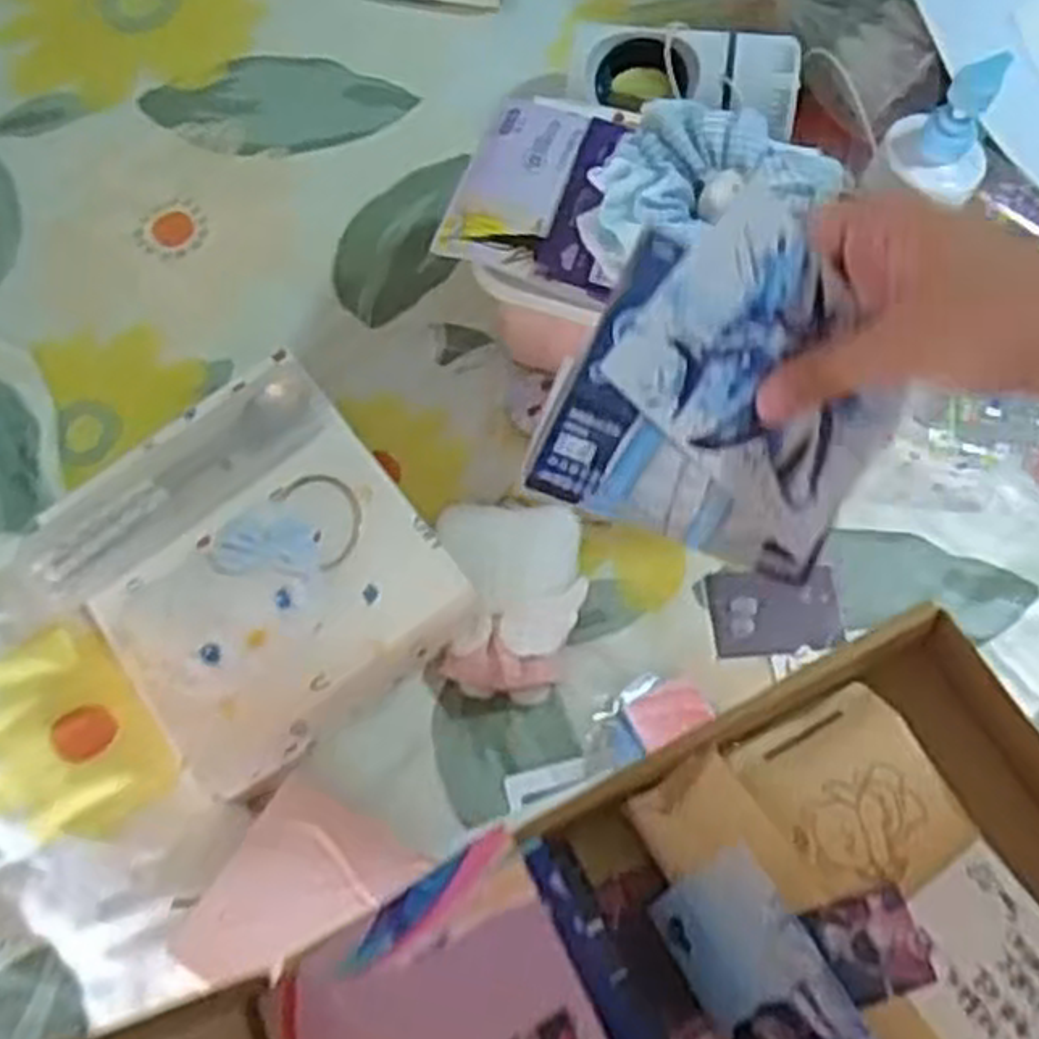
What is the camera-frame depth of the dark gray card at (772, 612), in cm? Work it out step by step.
Edge pixels: (709, 617), (839, 608)
Real size across the line of sight ≈ 8.5 cm
Size in pixels = sqrt((839 - 709)^2 + (617 - 608)^2) = 130 px
Focal length ≈ 1160 px
Distance = focal length * real size / size in pixels = 1160 * 8.5 / 130 = 75.8 cm
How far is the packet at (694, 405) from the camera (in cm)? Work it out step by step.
Edge pixels: (805, 198), (621, 522)
Real size across the line of sight ≈ 14.0 cm
Size in pixels = sqrt((805 - 621)^2 + (522 - 198)^2) = 373 px
Distance = focal length * real size / size in pixels = 1160 * 14.0 / 373 = 43.5 cm
